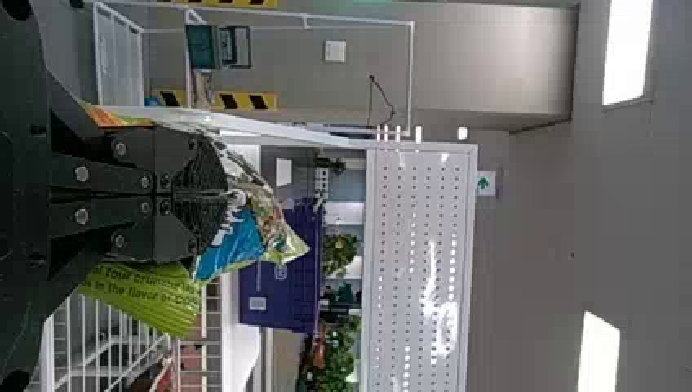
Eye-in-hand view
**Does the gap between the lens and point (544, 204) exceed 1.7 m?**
yes

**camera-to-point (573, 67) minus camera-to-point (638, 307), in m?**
From the viewpoint, point (573, 67) is farther than point (638, 307) by approximately 0.55 m.

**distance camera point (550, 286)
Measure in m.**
The range from the camera to point (550, 286) is 2.46 m.

